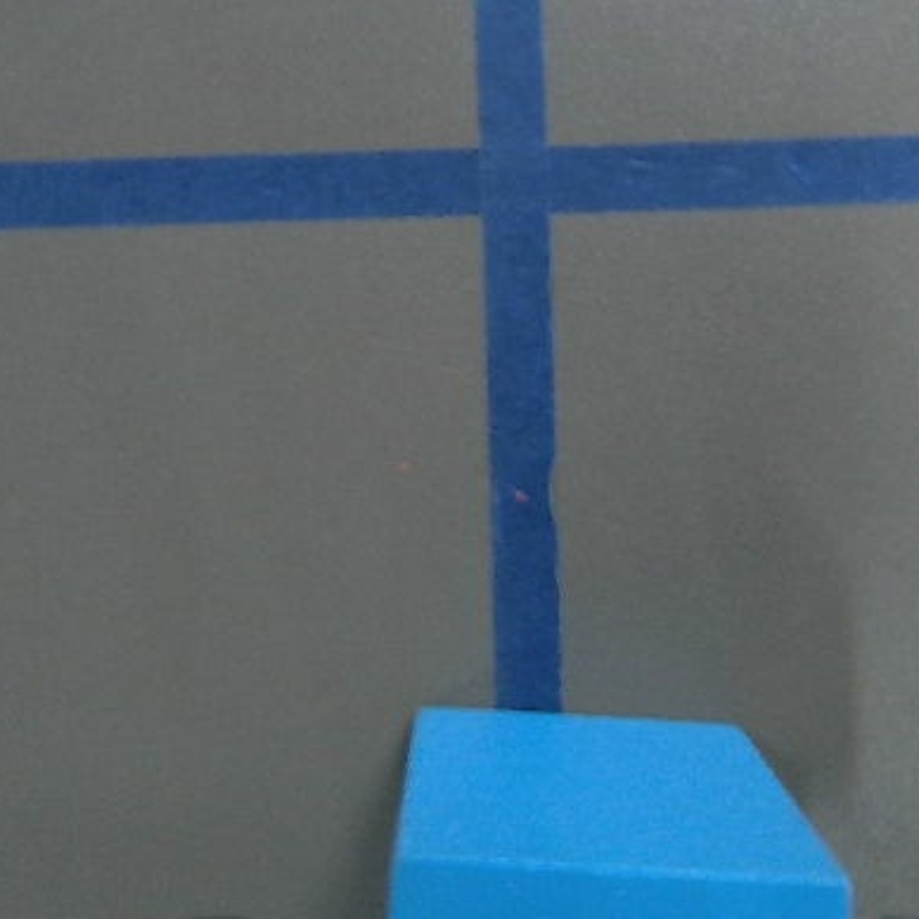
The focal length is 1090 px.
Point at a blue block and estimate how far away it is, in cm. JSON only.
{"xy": [536, 813], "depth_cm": 12.5}
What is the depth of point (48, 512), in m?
0.17
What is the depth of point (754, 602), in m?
0.16
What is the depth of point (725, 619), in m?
0.16
